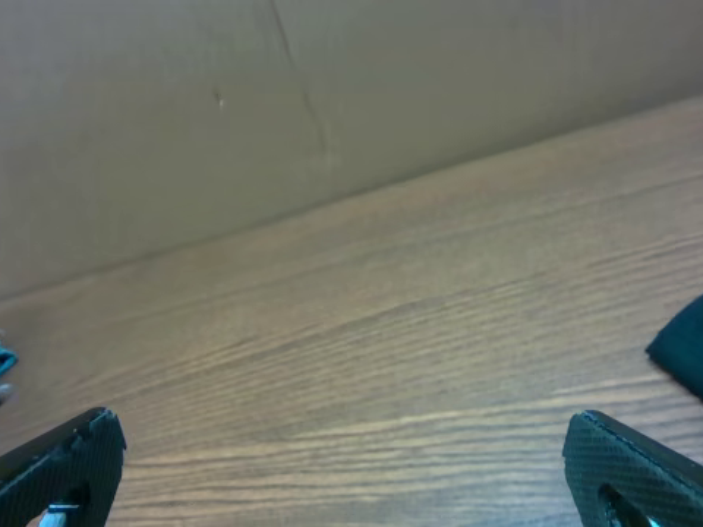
- Which has more distance from the camera: point x=388, y=382 or point x=361, y=151?
= point x=361, y=151
- Which has more distance from the camera: point x=347, y=311 or point x=98, y=25?
= point x=98, y=25
- Which has more distance from the camera: point x=298, y=246 or point x=506, y=393?
= point x=298, y=246
- What's the distance to point x=15, y=151 from the camera position? Use inches. Leave out the unit.
= 24.3
- Taking depth into account, what's the distance between point x=298, y=246 and point x=15, y=151? Use inches. Leave out the unit.
= 16.0
- Distance from point x=361, y=151 to point x=506, y=393? Use inches. Leave out the unit.
= 15.3
- Kindly provide the distance between point x=388, y=382 and point x=347, y=311. Use inches. Leave out the unit.
= 4.1
